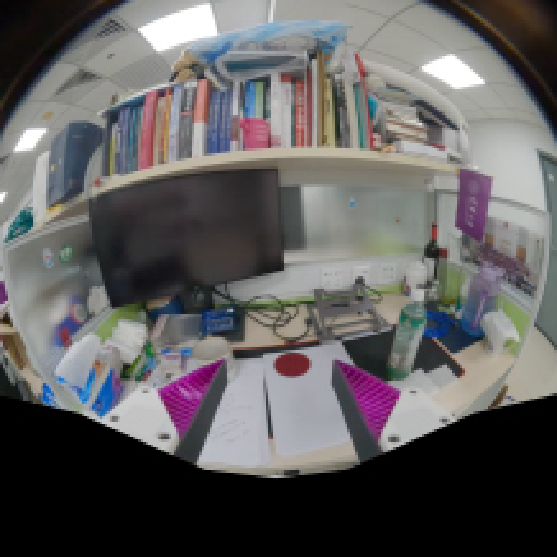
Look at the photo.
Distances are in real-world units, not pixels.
Query: How far do you reckon the spot at pixel <231, 343> is from the spot at pixel <249, 366>?
Result: 12 cm
Query: Of the spot at pixel <249, 366> and the spot at pixel <144, 399>, which has the smaller depth?
Result: The spot at pixel <144, 399>
Query: Which is closer: the spot at pixel <231, 343>, the spot at pixel <389, 113>?
Result: The spot at pixel <389, 113>
Query: If I'm looking through this camera, how far away is the spot at pixel <159, 116>?
Result: 40 cm
Query: How far is the spot at pixel <261, 210> from where the picture was taken?
Result: 62 cm
Query: Estimate, in the real 3D scene, the distance from the spot at pixel <159, 116> to the spot at pixel <261, 210>.
Result: 42 cm
